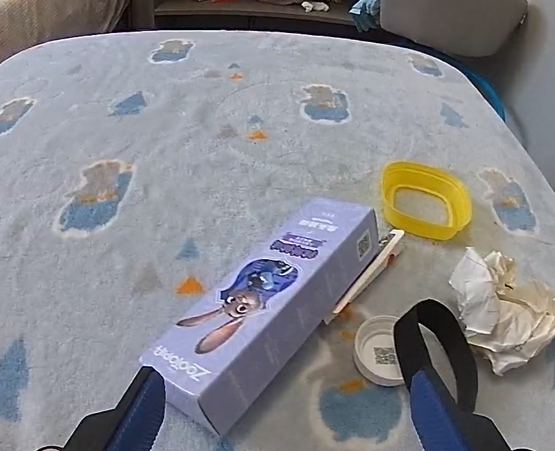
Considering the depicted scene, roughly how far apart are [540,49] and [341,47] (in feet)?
1.880

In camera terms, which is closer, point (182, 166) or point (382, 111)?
point (182, 166)

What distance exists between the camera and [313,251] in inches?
8.54

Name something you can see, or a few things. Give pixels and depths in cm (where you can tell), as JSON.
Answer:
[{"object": "white cap", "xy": [382, 358], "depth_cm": 21.9}, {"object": "yellow ring lid", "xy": [426, 210]}, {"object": "purple carton", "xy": [265, 310], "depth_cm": 18.8}, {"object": "blue blanket-covered table", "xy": [25, 234], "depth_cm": 26.7}, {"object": "black band", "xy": [437, 351]}, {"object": "grey chair", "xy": [450, 7], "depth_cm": 79.0}]

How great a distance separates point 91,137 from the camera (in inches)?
14.04

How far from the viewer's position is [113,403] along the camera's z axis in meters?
0.188

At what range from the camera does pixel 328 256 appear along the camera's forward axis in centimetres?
21.3

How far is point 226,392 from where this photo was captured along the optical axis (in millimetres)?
167

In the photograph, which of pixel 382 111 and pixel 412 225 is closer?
pixel 412 225

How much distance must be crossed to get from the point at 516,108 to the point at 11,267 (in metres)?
1.052

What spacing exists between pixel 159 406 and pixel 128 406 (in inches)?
0.67

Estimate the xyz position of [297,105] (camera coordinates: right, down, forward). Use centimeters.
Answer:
(2.0, -12.2, 41.7)

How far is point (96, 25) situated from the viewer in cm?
110.5

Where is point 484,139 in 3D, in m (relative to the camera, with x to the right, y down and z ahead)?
(0.223, -0.099, 0.416)

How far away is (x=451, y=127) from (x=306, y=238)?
28.2 cm

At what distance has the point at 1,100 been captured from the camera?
41.7 cm

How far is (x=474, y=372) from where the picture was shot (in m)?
0.195

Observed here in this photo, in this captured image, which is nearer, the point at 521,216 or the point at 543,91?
the point at 521,216
